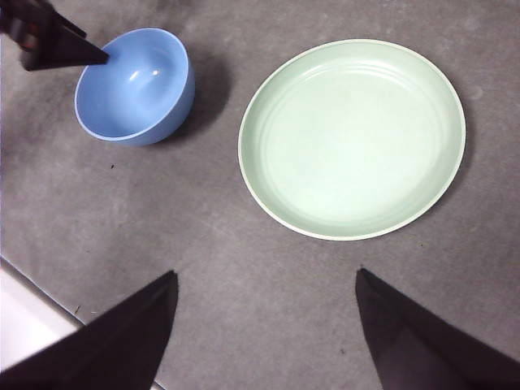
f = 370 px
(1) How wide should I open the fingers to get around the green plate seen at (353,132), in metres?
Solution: Approx. 0.199 metres
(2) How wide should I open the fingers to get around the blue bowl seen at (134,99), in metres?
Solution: Approx. 0.127 metres
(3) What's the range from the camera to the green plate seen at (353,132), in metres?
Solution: Approx. 0.353 metres
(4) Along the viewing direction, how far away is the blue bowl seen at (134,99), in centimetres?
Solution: Approx. 42.8 centimetres
